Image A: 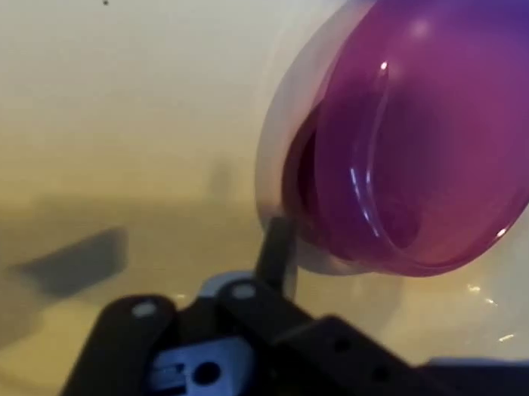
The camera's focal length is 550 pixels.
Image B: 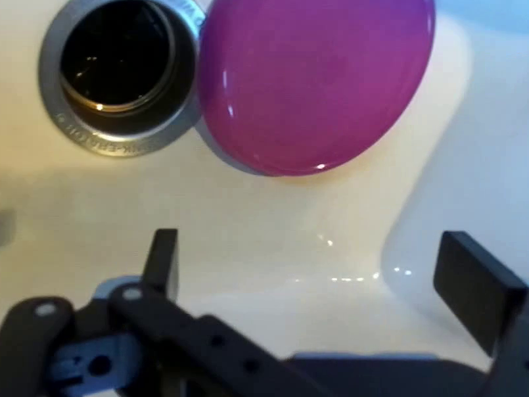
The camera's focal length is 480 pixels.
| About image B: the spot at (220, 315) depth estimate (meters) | 0.452 |
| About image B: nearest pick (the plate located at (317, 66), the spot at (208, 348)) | spot at (208, 348) |
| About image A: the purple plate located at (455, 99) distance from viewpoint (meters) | 0.288 |
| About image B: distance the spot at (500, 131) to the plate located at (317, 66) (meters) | 0.220 |
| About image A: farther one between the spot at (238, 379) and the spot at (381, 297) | spot at (381, 297) |
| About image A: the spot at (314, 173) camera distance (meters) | 0.276 |
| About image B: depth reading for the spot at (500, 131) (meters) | 0.452 |
